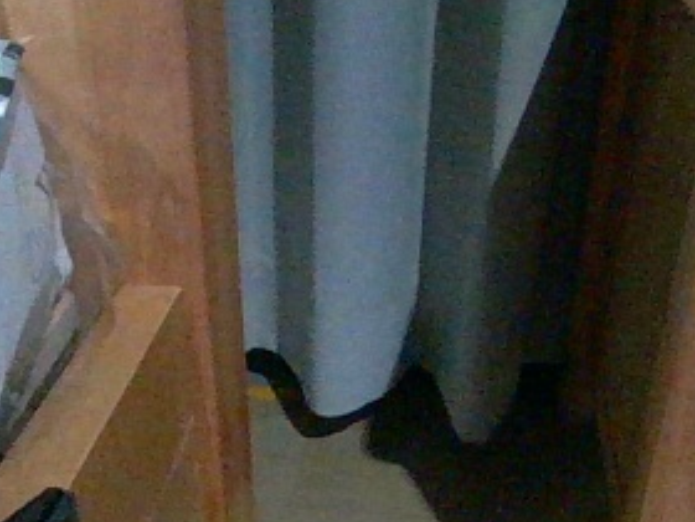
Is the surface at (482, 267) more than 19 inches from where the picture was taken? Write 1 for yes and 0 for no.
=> 1
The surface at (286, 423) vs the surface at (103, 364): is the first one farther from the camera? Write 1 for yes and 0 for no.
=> 1
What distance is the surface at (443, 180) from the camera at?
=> About 32.9 inches
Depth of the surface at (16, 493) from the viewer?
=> About 10.4 inches
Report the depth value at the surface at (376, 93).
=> About 30.2 inches
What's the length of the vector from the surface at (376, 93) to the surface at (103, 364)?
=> About 18.8 inches
